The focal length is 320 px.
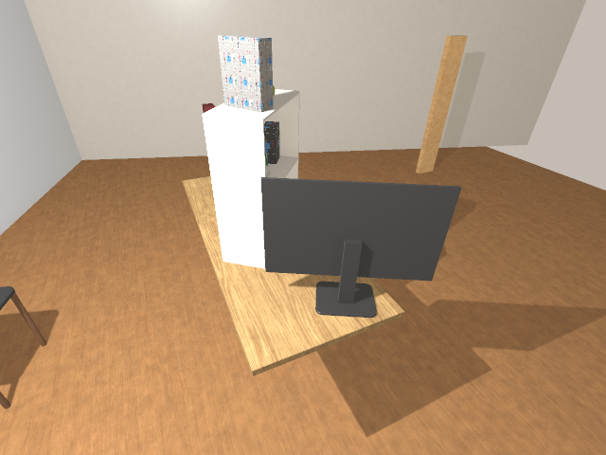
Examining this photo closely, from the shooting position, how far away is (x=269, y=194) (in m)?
1.00

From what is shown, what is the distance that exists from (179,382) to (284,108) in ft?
5.12

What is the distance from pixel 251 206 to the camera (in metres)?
1.21

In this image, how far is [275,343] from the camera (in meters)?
1.05

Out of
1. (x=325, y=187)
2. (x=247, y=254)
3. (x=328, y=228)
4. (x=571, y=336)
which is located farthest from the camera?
(x=571, y=336)

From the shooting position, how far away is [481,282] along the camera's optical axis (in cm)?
256.0

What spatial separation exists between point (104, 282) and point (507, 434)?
2726 millimetres

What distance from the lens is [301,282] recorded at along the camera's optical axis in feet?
4.25

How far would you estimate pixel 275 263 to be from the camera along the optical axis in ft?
3.75

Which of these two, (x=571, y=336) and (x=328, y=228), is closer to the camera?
(x=328, y=228)

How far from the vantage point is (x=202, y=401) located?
1.72 metres

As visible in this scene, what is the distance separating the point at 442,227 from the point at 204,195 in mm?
1351

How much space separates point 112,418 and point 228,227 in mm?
1217

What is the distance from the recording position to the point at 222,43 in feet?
3.48

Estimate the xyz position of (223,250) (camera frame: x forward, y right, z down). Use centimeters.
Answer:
(136.1, -33.2, 9.7)

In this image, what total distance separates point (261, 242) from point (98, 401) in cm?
131.4

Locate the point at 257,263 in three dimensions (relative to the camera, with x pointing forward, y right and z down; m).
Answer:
(1.358, -0.192, 0.153)

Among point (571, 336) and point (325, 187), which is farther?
point (571, 336)

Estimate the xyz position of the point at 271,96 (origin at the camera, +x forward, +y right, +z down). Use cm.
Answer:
(111.6, -10.9, -45.1)

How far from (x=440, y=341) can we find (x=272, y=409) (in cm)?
113.2

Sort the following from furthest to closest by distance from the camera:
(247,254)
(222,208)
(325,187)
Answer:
(247,254) > (222,208) > (325,187)

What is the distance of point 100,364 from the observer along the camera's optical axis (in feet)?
6.18
